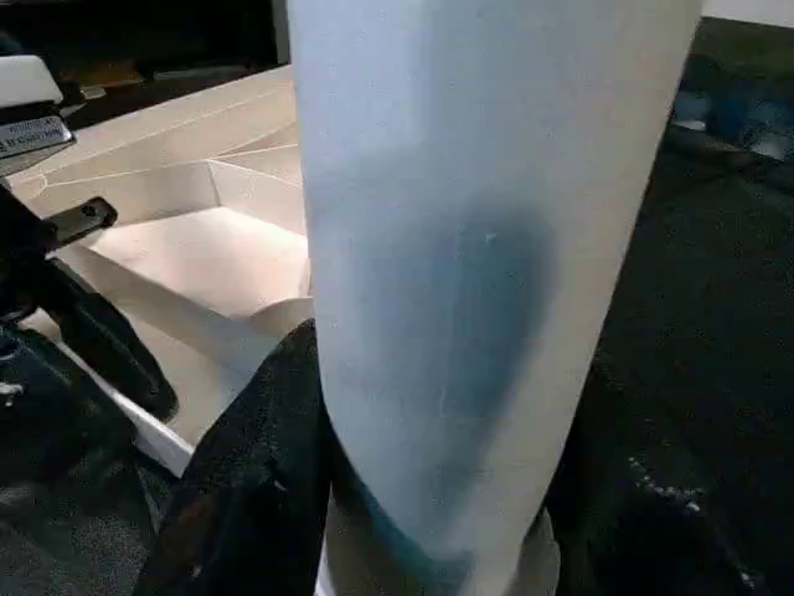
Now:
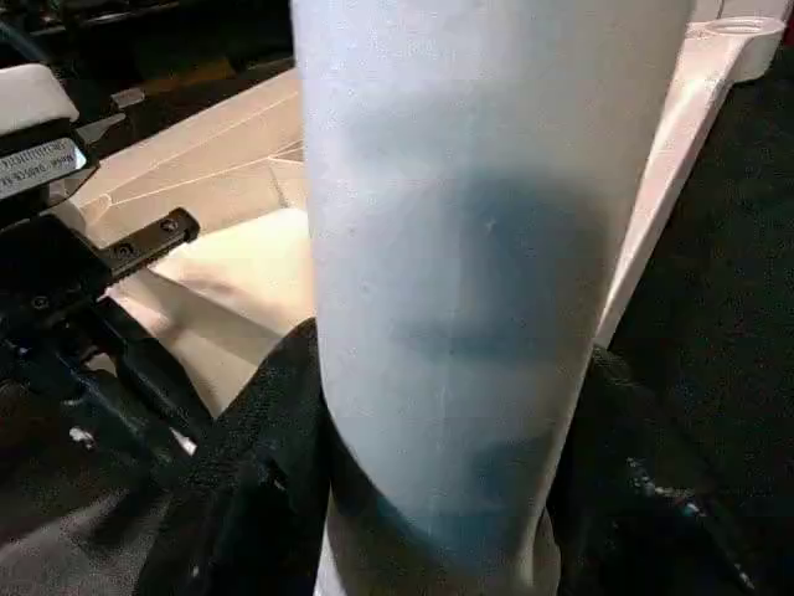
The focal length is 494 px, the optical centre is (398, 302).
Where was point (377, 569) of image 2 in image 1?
on the gripper
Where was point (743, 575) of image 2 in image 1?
on the gripper
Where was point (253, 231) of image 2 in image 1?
[172, 229]
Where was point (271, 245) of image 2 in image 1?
[190, 241]
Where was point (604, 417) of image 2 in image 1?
on the gripper
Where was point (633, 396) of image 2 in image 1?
on the gripper
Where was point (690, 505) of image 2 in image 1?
on the gripper
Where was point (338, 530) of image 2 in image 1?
on the gripper
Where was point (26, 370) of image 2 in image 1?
out of view
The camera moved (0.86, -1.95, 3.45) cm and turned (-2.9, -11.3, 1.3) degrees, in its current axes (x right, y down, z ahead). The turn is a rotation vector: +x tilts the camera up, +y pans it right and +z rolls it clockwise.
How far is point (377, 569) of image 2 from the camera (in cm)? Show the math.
In image 1: it moves with the camera, so can't triangulate
Depth by eye ~ 7.7 cm
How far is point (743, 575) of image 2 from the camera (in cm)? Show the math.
In image 1: it moves with the camera, so can't triangulate
Depth by eye ~ 4.8 cm
